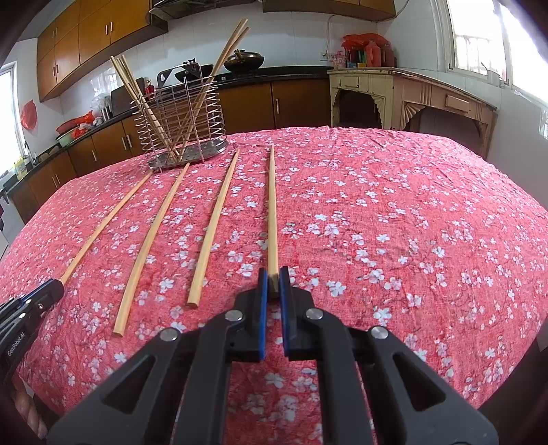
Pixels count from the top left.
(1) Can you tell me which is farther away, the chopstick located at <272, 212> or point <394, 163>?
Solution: point <394, 163>
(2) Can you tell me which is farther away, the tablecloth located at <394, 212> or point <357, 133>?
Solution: point <357, 133>
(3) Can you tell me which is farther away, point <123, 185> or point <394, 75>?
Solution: point <394, 75>
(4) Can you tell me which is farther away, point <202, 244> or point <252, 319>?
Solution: point <202, 244>
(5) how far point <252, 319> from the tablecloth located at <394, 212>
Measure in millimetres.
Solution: 159 mm
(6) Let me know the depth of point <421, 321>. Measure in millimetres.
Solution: 93 mm
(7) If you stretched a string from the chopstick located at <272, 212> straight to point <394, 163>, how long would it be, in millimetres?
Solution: 209 mm
